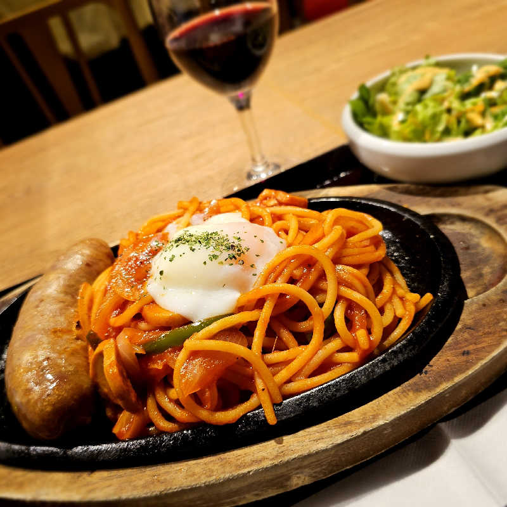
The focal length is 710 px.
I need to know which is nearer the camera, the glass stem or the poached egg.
The poached egg is the nearer one.

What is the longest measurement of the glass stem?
Estimated 0.065 metres.

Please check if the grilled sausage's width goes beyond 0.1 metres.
No

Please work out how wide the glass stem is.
I'd put it at 0.009 metres.

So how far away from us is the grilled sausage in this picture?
About 0.370 metres from the camera.

